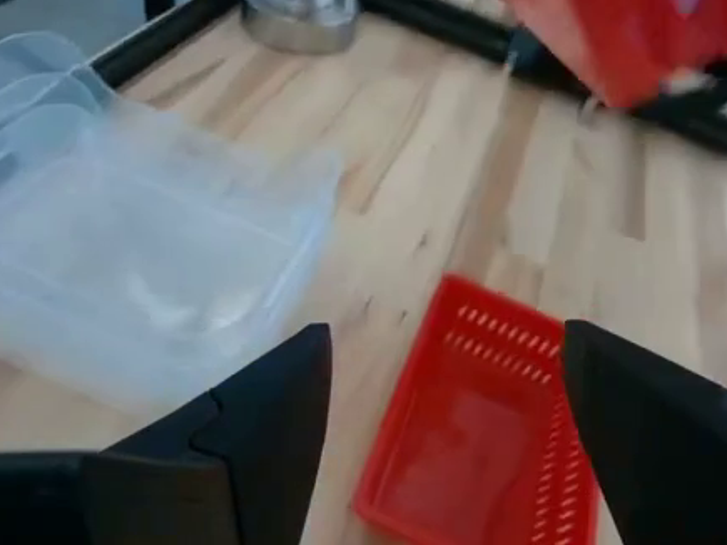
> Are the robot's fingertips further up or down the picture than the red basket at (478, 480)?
up
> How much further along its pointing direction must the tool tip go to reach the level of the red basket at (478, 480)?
approx. 16.4 centimeters
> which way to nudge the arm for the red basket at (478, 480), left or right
right
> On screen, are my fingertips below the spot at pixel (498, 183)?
yes
